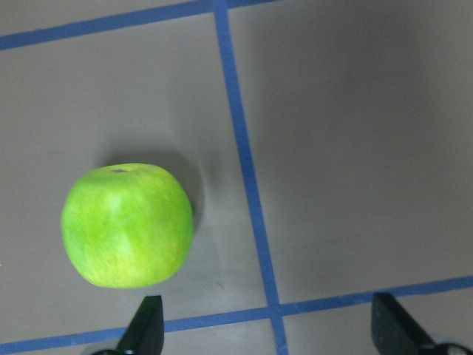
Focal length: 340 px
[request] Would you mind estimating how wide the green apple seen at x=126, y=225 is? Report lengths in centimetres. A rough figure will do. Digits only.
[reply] 8
